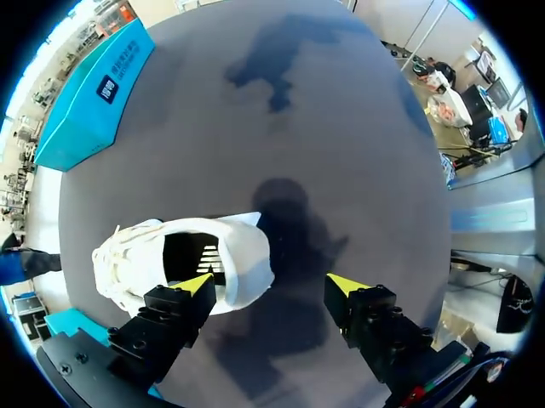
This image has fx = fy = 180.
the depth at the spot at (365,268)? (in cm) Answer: ~21.0 cm.
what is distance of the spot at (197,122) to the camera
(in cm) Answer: ~23.8 cm.
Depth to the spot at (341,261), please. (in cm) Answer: ~21.2 cm.
